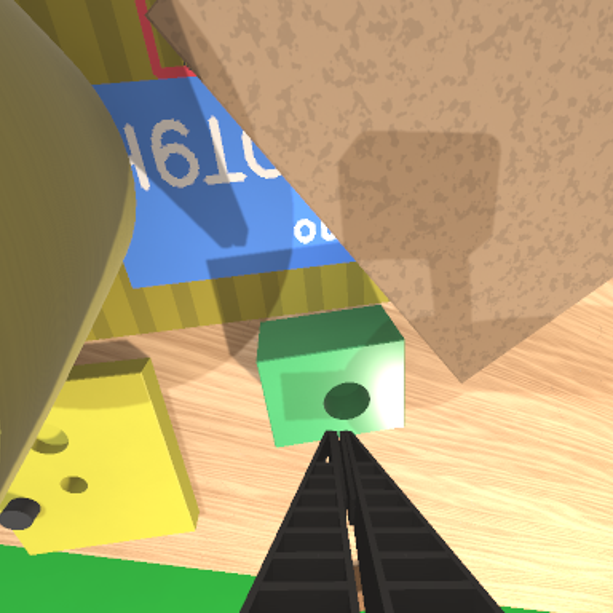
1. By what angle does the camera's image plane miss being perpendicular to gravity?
25°
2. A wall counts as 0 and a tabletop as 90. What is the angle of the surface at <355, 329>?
0°
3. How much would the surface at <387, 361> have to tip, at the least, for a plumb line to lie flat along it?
90°
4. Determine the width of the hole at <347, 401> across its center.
2.1 cm
